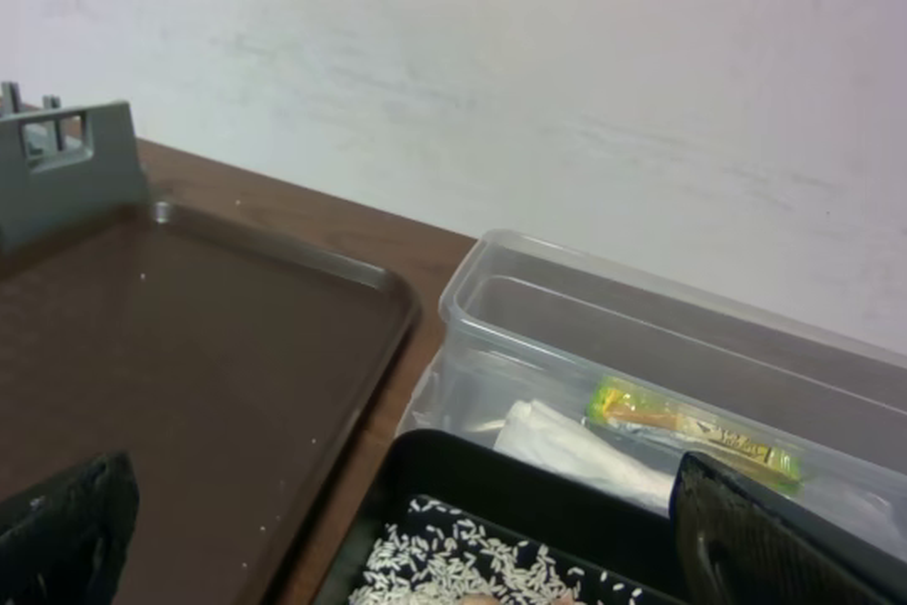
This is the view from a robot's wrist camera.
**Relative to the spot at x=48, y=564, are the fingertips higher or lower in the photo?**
Higher.

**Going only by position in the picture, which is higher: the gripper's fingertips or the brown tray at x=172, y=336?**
The brown tray at x=172, y=336.

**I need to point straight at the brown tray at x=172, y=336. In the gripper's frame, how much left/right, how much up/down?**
Left 6.1 inches; down 4.2 inches.

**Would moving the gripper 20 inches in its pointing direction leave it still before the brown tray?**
No.

